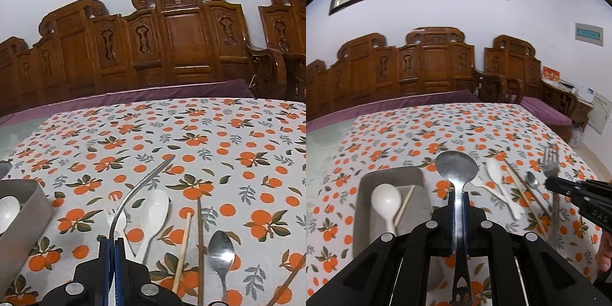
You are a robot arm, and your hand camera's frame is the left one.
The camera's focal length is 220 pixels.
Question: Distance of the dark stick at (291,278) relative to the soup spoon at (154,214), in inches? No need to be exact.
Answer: Around 7in.

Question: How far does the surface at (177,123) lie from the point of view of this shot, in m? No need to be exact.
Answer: The camera is 0.50m from the surface at (177,123).

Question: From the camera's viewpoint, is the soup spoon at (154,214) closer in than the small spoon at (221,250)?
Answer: no

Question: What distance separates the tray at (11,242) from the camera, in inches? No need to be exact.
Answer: The tray at (11,242) sits about 8in away.

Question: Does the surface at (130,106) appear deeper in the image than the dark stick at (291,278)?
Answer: yes

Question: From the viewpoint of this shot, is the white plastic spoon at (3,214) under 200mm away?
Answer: no

